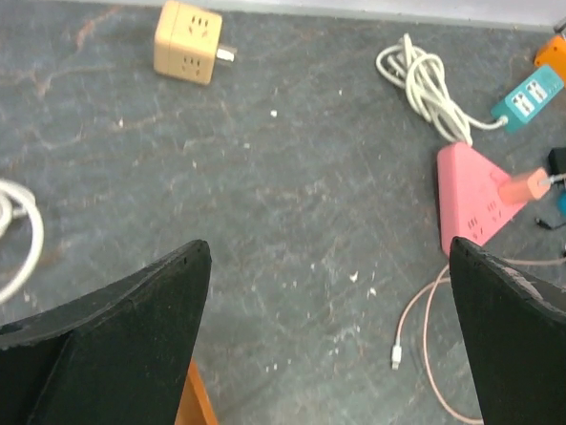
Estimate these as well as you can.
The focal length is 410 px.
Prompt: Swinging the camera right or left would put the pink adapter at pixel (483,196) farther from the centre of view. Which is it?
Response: Left.

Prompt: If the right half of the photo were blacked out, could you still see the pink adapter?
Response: No.

